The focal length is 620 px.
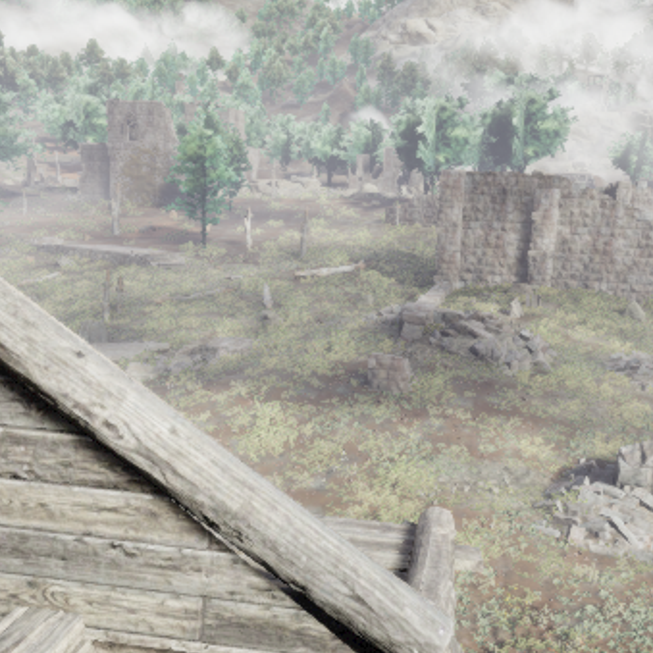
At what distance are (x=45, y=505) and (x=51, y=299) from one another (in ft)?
117

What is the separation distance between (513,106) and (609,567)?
186 feet

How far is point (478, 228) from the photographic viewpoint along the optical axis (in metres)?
32.9

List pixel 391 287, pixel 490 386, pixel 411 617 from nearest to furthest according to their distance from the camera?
pixel 411 617 → pixel 490 386 → pixel 391 287

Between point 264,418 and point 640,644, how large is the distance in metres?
10.9

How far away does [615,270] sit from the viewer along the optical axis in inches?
1220

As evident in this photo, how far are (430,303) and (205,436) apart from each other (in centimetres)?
2285

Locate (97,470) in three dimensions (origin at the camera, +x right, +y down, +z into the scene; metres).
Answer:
(-1.43, 0.93, 4.20)

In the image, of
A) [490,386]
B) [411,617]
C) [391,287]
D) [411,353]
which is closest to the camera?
[411,617]

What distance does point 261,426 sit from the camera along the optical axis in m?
17.5

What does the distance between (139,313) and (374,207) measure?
37311 mm

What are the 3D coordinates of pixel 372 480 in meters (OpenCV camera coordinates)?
(1.24, 3.86, 15.32)

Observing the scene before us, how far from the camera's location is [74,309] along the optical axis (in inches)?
1341

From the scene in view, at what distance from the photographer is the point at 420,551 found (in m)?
5.27

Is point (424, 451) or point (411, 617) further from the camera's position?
point (424, 451)

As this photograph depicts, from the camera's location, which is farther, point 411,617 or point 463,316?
point 463,316

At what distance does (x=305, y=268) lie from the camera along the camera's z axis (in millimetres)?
38818

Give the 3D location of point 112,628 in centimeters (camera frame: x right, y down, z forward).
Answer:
(-142, 207, 443)

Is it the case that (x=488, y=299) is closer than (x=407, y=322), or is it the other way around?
(x=407, y=322)

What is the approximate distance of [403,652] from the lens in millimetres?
3766

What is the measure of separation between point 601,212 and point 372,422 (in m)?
20.1

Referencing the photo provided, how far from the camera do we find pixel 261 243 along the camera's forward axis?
173 ft

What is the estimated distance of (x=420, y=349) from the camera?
22574mm
